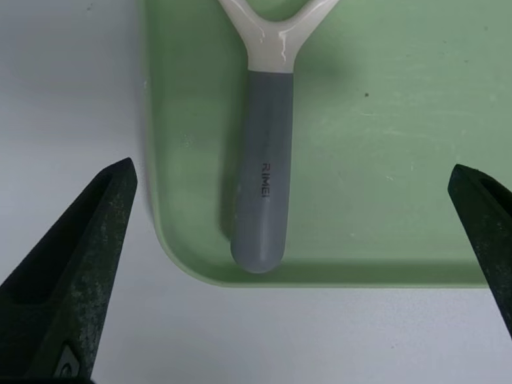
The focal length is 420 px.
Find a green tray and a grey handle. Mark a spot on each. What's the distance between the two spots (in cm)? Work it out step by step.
Green tray: at (487, 61), depth ≈ 17.0 cm
Grey handle: at (261, 221), depth ≈ 17.1 cm
Gap in the image plane ≈ 11.2 cm
Depth gap = 17.1 − 17.0 = 0.1 cm
Distance = √(gap in the image plane² + depth gap²) = √(11.2² + 0.1²) = 11.2 cm
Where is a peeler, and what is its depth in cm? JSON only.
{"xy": [273, 38], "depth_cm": 15.3}
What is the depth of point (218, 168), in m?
0.185
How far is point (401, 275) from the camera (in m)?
0.203
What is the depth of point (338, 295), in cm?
21.4
